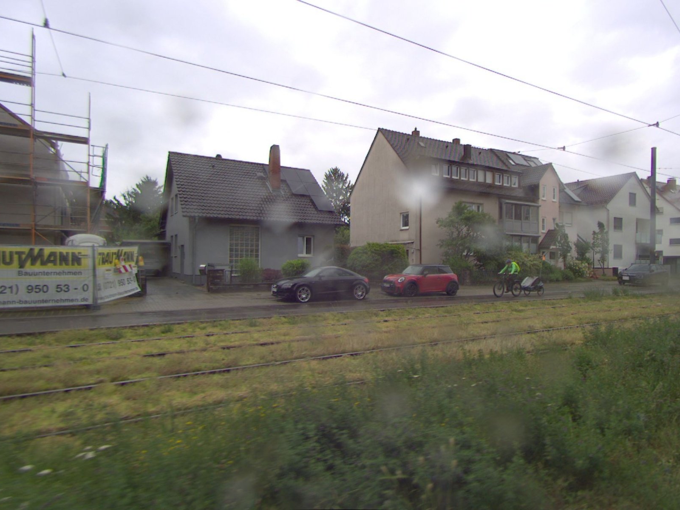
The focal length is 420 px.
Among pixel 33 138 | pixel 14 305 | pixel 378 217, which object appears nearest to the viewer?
pixel 14 305

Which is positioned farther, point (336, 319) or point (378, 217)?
point (378, 217)

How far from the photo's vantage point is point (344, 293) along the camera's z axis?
1802cm

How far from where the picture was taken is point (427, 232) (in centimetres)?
3117

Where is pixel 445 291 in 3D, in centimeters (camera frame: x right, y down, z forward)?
(506, 167, 2001)

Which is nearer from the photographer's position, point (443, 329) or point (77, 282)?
point (443, 329)

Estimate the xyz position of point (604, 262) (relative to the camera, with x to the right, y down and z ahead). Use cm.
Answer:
(2774, 78, 4346)

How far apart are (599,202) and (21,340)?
49384 millimetres

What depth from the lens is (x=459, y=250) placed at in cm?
2954

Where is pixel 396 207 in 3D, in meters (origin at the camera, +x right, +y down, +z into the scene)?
(4.40, -3.54, 32.34)

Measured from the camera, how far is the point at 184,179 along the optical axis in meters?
24.3

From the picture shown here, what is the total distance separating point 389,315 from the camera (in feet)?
36.4

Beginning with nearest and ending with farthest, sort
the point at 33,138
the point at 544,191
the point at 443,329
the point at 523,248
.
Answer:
the point at 443,329 < the point at 33,138 < the point at 523,248 < the point at 544,191

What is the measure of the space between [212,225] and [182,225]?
194 cm

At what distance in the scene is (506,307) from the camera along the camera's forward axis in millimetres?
13489

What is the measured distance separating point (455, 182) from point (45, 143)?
2606cm

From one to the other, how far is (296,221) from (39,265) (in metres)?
14.9

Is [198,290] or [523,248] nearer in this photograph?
[198,290]

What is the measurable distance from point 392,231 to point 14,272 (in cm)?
2461

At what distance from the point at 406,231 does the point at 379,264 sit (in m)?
8.55

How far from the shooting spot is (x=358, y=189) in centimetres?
3745

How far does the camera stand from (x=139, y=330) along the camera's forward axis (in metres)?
8.72

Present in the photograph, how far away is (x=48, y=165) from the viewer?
20.1m
